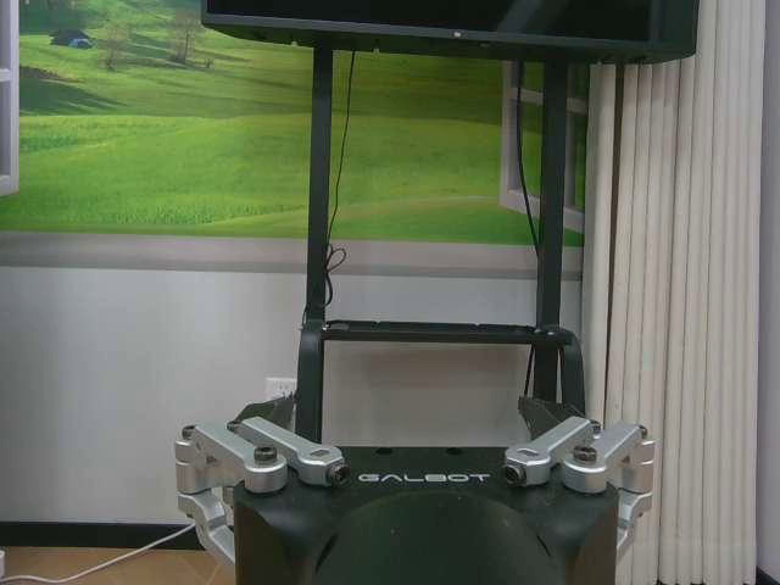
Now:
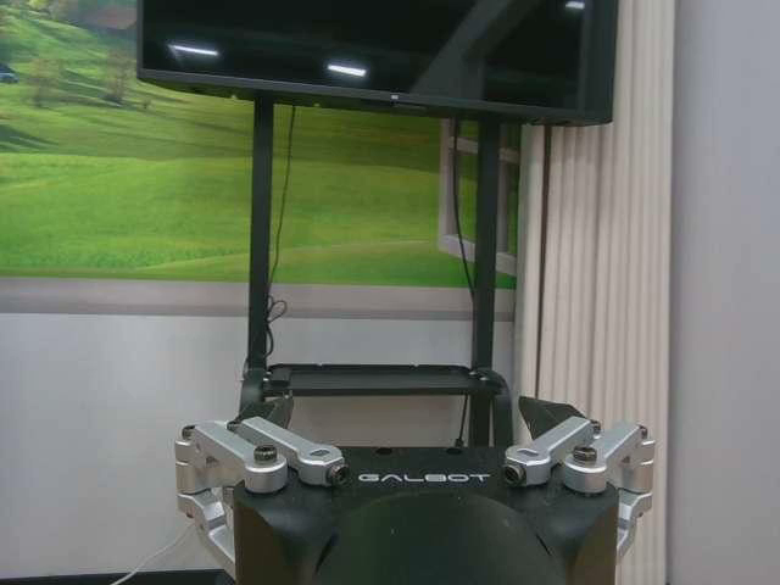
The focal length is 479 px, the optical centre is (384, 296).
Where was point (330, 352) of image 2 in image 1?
[388, 311]
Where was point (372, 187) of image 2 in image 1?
[431, 140]
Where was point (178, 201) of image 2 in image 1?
[239, 158]
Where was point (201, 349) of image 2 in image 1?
[260, 305]
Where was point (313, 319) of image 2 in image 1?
[371, 277]
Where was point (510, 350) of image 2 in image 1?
[577, 311]
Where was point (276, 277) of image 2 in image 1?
[333, 233]
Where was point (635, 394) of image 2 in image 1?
[720, 356]
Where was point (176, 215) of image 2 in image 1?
[236, 172]
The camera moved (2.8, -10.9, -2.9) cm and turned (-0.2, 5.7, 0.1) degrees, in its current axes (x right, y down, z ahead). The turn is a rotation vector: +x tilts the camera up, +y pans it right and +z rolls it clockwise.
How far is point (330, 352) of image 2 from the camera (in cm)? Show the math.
Match in image 1: (388, 311)
Lens distortion: small
With the camera's turn undone = (388, 311) rotated by (0.2, -5.7, -0.1) degrees = (340, 309)
Disparity in y = 309 - 352 = -43 px
Pixels from centre = 309 - 296 = 13 px
Depth = (focal length × move down - pixels from centre × move ahead) / disparity = (479 × (-10.9) - 13 × (-2.9)) / (-43) = (-5221.1 - (-37.7)) / (-43) = -5183.4 / (-43) = 120.5 cm
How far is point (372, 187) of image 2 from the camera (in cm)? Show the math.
Match in image 1: (431, 140)
Lens distortion: small
With the camera's turn undone = (431, 140) rotated by (0.2, -5.7, -0.1) degrees = (383, 139)
Disparity in y = 139 - 187 = -48 px
Pixels from centre = 139 - 296 = -157 px
Depth = (focal length × move down - pixels from centre × move ahead) / disparity = (479 × (-10.9) - (-157) × (-2.9)) / (-48) = (-5221.1 - 455.3) / (-48) = -5676.4 / (-48) = 118.3 cm
